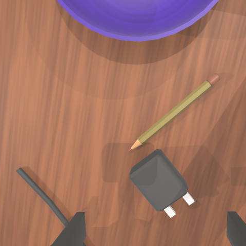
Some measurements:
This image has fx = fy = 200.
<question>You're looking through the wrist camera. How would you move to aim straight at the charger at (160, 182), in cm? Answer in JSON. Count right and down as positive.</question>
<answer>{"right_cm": 0.4, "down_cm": -1.3}</answer>
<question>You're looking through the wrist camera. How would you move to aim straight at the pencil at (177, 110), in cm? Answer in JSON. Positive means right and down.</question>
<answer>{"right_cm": 2.0, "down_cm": -7.5}</answer>
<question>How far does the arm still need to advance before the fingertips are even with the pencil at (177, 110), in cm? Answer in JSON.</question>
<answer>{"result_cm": 5.5}</answer>
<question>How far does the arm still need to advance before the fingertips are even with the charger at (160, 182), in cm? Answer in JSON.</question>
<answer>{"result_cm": 4.0}</answer>
